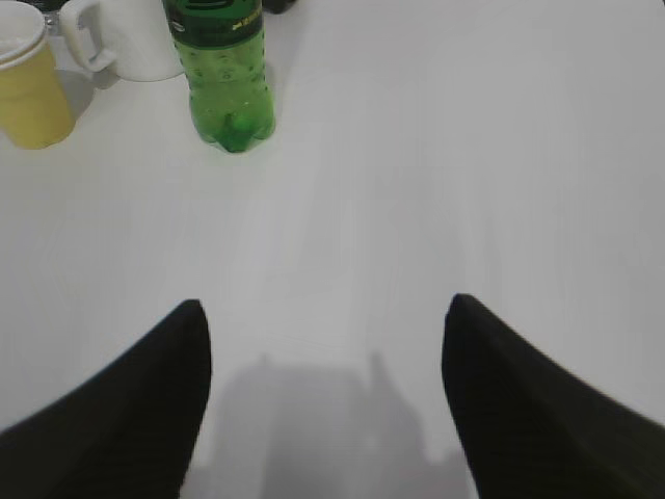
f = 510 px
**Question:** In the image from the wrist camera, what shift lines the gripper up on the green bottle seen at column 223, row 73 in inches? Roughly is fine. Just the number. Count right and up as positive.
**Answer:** (-2, 1)

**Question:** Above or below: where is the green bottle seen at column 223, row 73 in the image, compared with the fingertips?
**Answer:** above

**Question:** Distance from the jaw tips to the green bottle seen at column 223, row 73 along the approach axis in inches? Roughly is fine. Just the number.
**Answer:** 8

